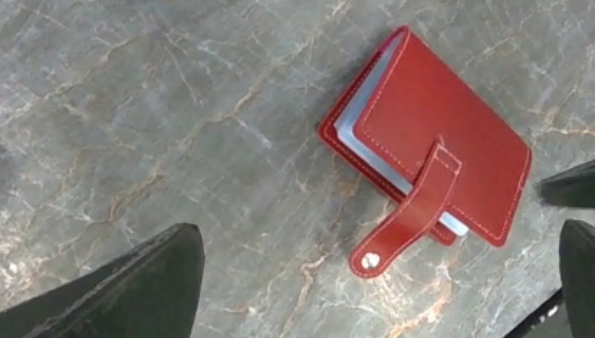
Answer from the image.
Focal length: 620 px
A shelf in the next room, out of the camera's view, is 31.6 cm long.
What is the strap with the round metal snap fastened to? Nothing; the strap is unfastened.
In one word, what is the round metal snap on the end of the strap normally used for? Fastening
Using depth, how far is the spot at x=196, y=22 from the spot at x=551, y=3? That's roughly 0.215 m.
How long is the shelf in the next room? 31.6 cm
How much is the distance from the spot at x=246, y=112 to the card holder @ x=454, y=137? Roughly 0.108 m.
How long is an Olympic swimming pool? 50 metres
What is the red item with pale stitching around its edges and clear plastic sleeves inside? It is a small card holder or wallet.
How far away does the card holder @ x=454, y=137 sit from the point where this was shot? It's about 0.319 m away.
